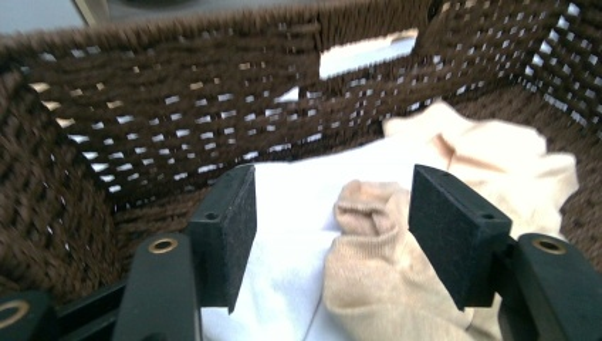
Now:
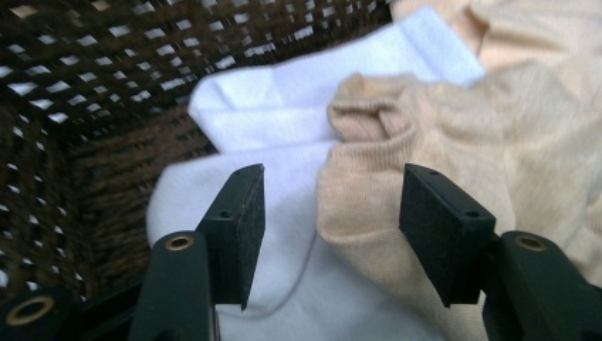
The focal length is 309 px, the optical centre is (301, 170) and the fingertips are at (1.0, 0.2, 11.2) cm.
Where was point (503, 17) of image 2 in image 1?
[465, 145]
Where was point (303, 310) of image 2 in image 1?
out of view
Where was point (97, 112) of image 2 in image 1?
[144, 186]
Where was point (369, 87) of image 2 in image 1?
[365, 191]
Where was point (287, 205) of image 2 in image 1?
[296, 280]
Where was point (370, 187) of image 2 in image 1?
[364, 271]
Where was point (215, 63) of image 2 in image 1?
[242, 155]
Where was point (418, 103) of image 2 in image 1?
[401, 208]
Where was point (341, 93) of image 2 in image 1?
[344, 195]
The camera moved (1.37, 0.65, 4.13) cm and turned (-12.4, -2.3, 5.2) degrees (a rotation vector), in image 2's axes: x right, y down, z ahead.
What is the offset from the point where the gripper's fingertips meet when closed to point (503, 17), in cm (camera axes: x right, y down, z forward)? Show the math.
In image 1: (465, 145)
Lens distortion: small
Without the rotation = (465, 145) rotated by (12.4, 2.3, -5.2) degrees = (483, 57)
Disparity in y = 57 − 17 = 40 px
Pixels from centre = 57 − 170 = -113 px
Depth = (focal length × move down − pixels from centre × move ahead) ÷ disparity = (309 × 0.65 − (-113) × 4.13) ÷ 40 = (200.85 − (-466.69)) ÷ 40 = 667.54 ÷ 40 = 16.7 cm
Right of the camera ≈ 11.0 cm
Down from the camera ≈ -8.4 cm
Offset = (right, down, depth) − fingertips = (11.0, -8.4, 16.7) − (1.0, 0.2, 11.2) = (10.0, -8.6, 5.5) cm
Is that point where the fingertips would close? no
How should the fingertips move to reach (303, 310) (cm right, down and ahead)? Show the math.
In image 1: out of view, so can't triangulate
Depth ≈ 12.3 cm
Right of the camera = (x − centre x) × depth ÷ focal length = (303 − 301) × 12.3 ÷ 309 = 0.1 cm
Down from the camera = (y − centre y) × depth ÷ focal length = (310 − 170) × 12.3 ÷ 309 = 5.6 cm
Offset = (right, down, depth) − fingertips = (0.1, 5.6, 12.3) − (1.0, 0.2, 11.2) = (-0.9, 5.4, 1.1) cm
Is that point where the fingertips would close? no
